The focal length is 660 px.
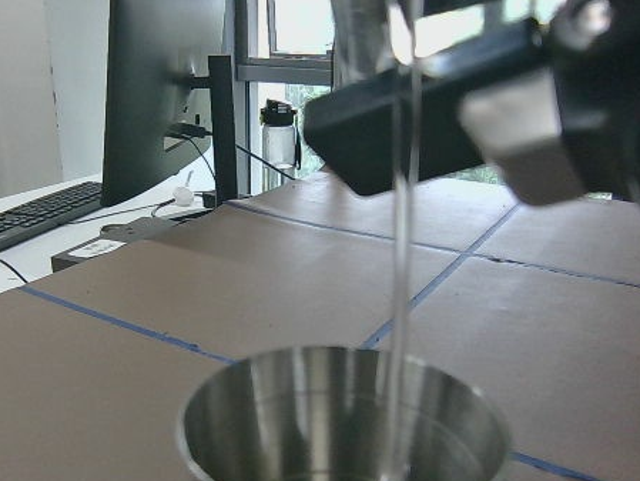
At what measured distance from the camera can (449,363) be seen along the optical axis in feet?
2.007

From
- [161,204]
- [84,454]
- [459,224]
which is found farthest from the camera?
[161,204]

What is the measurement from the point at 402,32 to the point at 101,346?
0.508 m

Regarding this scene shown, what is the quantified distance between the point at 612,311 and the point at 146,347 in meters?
0.492

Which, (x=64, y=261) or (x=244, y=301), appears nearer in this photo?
(x=244, y=301)

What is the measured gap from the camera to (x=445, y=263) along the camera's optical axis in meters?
0.857

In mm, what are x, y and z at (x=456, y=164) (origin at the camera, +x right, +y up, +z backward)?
(41, 23, -205)

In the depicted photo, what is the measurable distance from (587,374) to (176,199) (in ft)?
3.319

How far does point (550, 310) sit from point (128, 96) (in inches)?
24.26

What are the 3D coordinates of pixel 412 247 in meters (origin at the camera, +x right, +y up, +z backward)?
(0.124, -0.010, -0.906)

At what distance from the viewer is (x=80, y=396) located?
535 millimetres

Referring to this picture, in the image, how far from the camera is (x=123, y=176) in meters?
0.957

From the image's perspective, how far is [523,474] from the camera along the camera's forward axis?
466 millimetres

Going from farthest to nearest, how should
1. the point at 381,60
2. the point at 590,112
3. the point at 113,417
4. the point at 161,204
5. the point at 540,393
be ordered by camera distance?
the point at 161,204, the point at 540,393, the point at 113,417, the point at 381,60, the point at 590,112

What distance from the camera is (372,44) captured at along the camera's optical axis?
206mm

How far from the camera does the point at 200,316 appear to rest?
688 millimetres

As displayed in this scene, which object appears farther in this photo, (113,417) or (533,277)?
(533,277)

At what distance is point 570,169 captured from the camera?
18.2 centimetres

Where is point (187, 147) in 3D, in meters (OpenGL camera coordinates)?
(-0.240, 0.168, -1.189)

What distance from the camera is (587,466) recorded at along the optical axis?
0.478m

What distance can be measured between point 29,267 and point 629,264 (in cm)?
90.3

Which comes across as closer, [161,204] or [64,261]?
[64,261]

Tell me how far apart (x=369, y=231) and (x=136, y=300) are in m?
0.385
